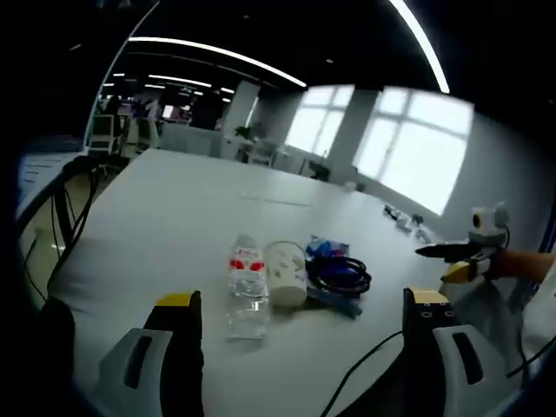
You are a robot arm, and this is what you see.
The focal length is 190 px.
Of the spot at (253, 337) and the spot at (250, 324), the spot at (250, 324) is higher.
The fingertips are 4.6 inches off the table.
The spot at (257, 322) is 1.1 inches above the table.
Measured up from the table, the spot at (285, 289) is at 1.7 inches.
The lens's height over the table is 8.0 inches.
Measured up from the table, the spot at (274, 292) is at 1.4 inches.
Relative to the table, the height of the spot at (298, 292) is 1.7 inches.
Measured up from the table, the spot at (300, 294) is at 1.5 inches.
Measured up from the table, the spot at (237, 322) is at 0.9 inches.
